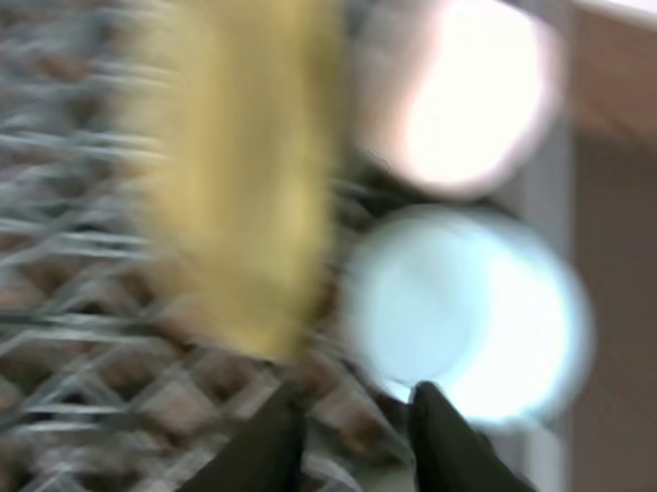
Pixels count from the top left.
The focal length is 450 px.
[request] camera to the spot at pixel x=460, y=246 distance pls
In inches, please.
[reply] 8.3 in
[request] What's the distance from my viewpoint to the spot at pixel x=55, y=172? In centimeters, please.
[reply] 28.8 cm
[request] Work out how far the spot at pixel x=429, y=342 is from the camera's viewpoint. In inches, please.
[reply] 8.3 in
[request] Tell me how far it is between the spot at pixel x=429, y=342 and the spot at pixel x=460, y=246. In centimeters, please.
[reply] 4.8 cm
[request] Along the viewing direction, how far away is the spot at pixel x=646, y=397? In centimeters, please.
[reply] 32.5 cm
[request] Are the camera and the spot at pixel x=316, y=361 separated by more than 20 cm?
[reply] Yes
